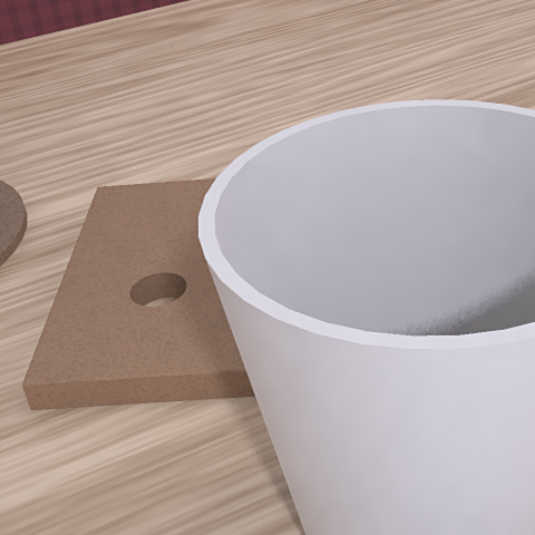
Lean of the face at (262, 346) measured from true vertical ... 9 deg
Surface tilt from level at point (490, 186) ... 82 deg
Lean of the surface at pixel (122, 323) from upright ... 90 deg
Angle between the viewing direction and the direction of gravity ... 55 deg
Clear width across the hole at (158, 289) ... 2 centimetres
